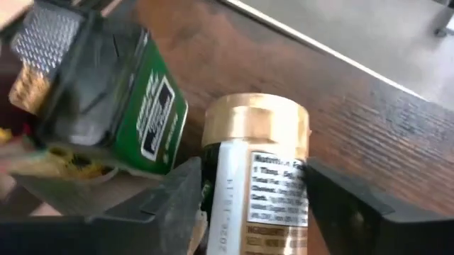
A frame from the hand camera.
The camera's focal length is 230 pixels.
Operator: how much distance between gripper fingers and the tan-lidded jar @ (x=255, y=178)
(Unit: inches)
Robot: Approx. 0.8 inches
